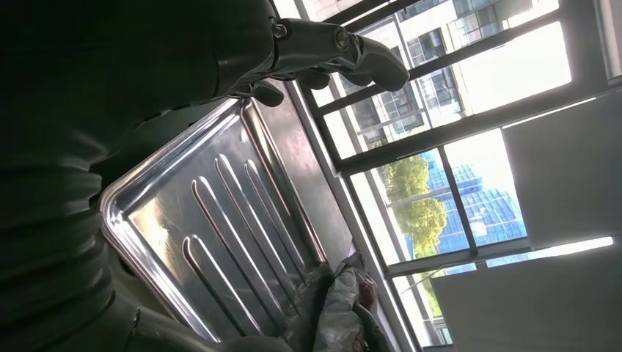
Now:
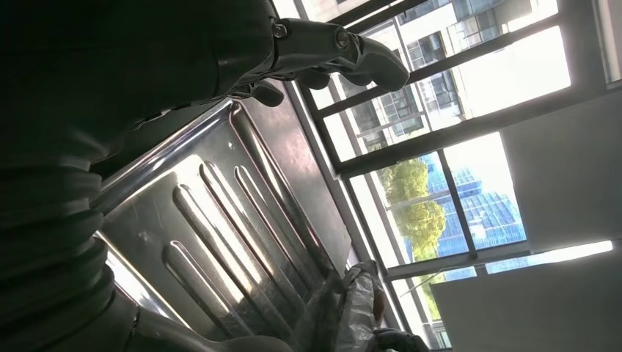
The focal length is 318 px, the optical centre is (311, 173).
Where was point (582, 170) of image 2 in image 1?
[582, 166]
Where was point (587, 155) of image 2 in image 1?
[588, 152]
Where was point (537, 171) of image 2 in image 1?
[538, 167]
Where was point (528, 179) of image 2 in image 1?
[529, 175]
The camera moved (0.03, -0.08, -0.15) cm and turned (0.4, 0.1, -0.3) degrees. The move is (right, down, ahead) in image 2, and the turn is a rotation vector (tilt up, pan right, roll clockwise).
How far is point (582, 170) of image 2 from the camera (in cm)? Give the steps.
In image 1: (582, 166)
Lens distortion: small
With the camera's turn undone = (582, 166) rotated by (-0.4, -0.1, 0.3) degrees = (581, 170)
Parallax in x = 581 − 582 = -1 px, too small to triangulate
Depth ≈ 196.1 cm
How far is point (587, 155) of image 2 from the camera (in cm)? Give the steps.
In image 1: (588, 152)
Lens distortion: small
With the camera's turn undone = (588, 152) rotated by (-0.4, -0.1, 0.3) degrees = (587, 156)
Parallax in y = 156 − 155 = 1 px, too small to triangulate
Depth ≈ 194.0 cm
